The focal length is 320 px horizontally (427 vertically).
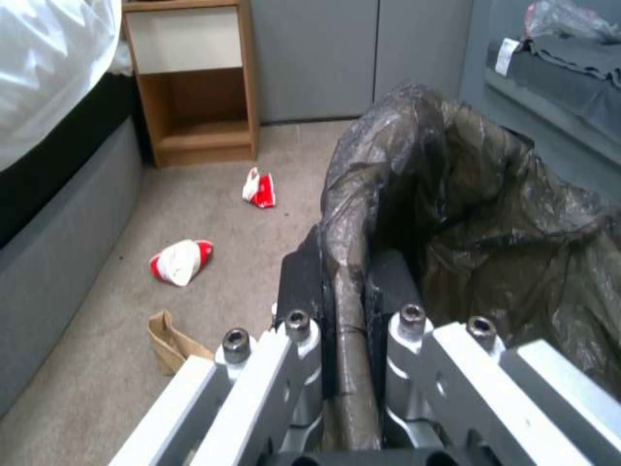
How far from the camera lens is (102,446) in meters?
0.560

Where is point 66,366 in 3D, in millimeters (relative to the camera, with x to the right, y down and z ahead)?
(-519, 207, 672)

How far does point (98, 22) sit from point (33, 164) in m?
0.309

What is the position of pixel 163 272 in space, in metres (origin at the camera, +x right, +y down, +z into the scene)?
(-0.380, 0.070, 0.830)

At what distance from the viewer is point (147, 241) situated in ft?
3.141

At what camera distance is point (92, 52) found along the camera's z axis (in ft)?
2.545

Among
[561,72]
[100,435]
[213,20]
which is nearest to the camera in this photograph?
[100,435]

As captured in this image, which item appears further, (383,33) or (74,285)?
(383,33)

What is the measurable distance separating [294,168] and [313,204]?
225mm

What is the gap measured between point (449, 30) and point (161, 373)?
1464mm

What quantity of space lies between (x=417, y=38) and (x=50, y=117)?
4.378 ft

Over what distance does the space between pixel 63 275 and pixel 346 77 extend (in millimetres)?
1204

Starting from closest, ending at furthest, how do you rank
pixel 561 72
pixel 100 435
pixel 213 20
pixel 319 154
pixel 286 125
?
pixel 100 435, pixel 561 72, pixel 213 20, pixel 319 154, pixel 286 125

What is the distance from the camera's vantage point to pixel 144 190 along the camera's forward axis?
1.156m

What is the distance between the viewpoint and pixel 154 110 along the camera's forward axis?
1222 mm

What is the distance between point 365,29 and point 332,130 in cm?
34.9

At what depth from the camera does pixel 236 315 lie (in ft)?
2.476

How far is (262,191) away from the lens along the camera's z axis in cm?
110.0

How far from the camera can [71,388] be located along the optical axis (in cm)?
63.7

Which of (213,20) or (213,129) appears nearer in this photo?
(213,20)

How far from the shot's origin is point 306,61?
142.1 centimetres

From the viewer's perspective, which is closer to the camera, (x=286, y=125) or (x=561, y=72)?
(x=561, y=72)

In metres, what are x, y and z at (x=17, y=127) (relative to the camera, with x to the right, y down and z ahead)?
(-0.562, -0.157, 0.607)
